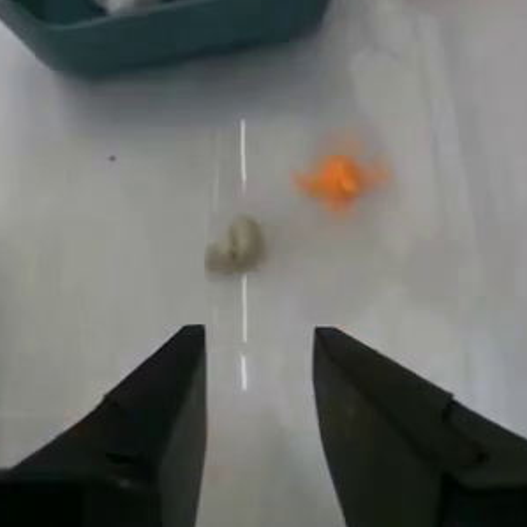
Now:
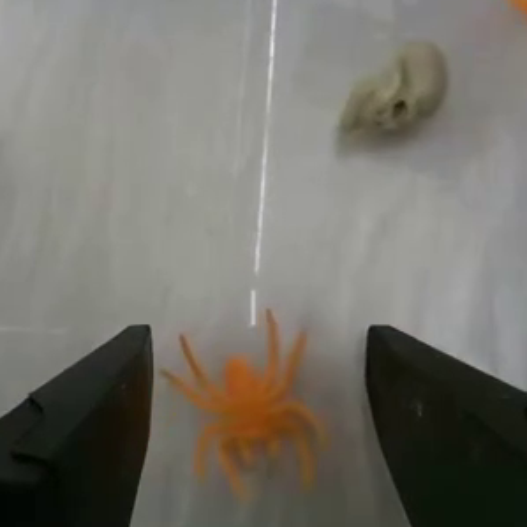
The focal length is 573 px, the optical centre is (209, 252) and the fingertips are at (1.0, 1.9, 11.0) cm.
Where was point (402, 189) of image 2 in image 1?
[242, 303]
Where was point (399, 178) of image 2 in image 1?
[242, 297]
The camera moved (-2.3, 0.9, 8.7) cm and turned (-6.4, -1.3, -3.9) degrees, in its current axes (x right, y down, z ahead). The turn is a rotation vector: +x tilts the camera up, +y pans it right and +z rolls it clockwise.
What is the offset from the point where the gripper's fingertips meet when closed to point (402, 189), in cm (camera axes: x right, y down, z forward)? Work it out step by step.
Match in image 1: (242, 303)
Lens distortion: small
Without the rotation = (242, 303) rotated by (6.4, 1.3, 3.9) degrees = (254, 241)
Shift in x = 254 - 402 = -148 px
Pixels from centre = 254 - 209 = 45 px
Depth = (focal length × move right - pixels from centre × move ahead) / shift = (573 × (-2.3) - 45 × 8.7) / (-148) = (-1317.9 - 391.5) / (-148) = -1709.4 / (-148) = 11.6 cm
Right of the camera = (x - centre x) × depth / focal length = (402 - 209) × 11.6 / 573 = 3.9 cm
Down from the camera = (y - centre y) × depth / focal length = (189 - 252) × 11.6 / 573 = -1.3 cm
Offset = (right, down, depth) - fingertips = (3.9, -1.3, 11.6) - (1.0, 1.9, 11.0) = (2.9, -3.2, 0.6) cm
Between the fingers? no
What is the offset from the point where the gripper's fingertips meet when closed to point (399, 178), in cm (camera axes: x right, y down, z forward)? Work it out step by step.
Match in image 1: (242, 297)
Lens distortion: small
Without the rotation = (242, 297) rotated by (6.4, 1.3, 3.9) degrees = (254, 236)
Shift in x = 254 - 399 = -145 px
Pixels from centre = 254 - 209 = 45 px
Depth = (focal length × move right - pixels from centre × move ahead) / shift = (573 × (-2.3) - 45 × 8.7) / (-145) = (-1317.9 - 391.5) / (-145) = -1709.4 / (-145) = 11.8 cm
Right of the camera = (x - centre x) × depth / focal length = (399 - 209) × 11.8 / 573 = 3.9 cm
Down from the camera = (y - centre y) × depth / focal length = (178 - 252) × 11.8 / 573 = -1.5 cm
Offset = (right, down, depth) - fingertips = (3.9, -1.5, 11.8) - (1.0, 1.9, 11.0) = (2.9, -3.4, 0.8) cm
Between the fingers? no
